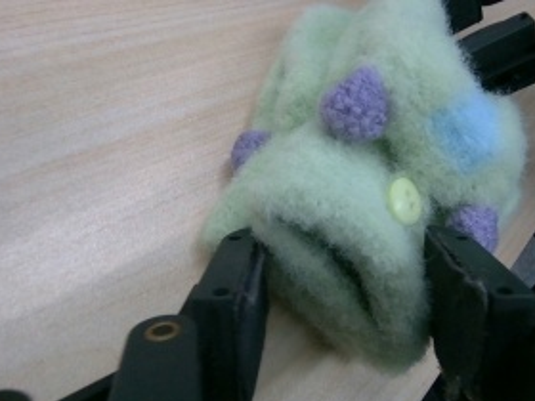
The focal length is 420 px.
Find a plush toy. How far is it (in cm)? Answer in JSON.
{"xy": [379, 147], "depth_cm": 10.4}
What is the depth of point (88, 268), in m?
0.093
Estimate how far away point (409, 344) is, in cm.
8.9
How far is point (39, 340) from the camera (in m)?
0.084
